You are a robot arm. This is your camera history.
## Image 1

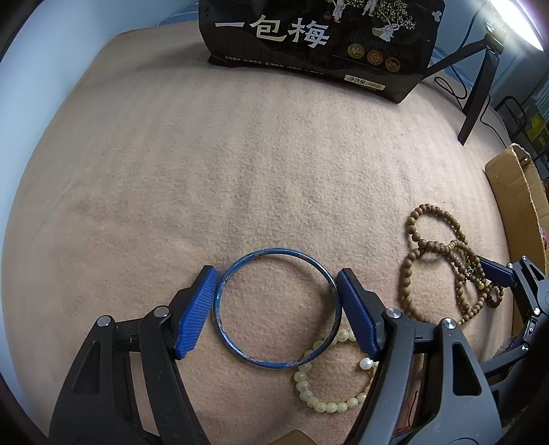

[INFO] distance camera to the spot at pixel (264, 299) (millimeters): 112
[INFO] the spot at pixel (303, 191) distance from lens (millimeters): 137
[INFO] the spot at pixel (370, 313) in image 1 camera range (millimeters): 71
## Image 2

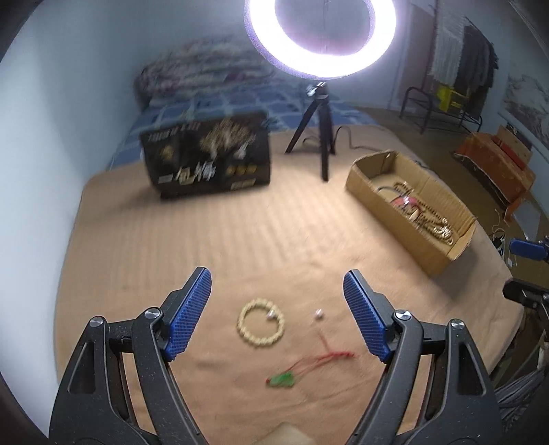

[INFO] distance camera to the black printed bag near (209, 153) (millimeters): 355
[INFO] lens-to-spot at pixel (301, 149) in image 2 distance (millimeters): 519
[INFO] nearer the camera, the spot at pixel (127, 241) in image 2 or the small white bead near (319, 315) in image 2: small white bead near (319, 315) in image 2
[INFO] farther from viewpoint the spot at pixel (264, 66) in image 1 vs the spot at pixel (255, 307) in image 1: spot at pixel (264, 66) in image 1
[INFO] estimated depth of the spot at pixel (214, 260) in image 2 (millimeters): 306
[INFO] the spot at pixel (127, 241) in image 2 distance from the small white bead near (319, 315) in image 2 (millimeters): 344
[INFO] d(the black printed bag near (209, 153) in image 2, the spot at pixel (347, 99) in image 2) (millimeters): 1829
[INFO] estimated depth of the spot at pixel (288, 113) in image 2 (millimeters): 722
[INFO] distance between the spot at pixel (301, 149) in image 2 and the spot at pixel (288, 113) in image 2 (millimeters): 293
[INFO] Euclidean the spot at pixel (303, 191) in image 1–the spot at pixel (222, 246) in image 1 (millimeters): 63
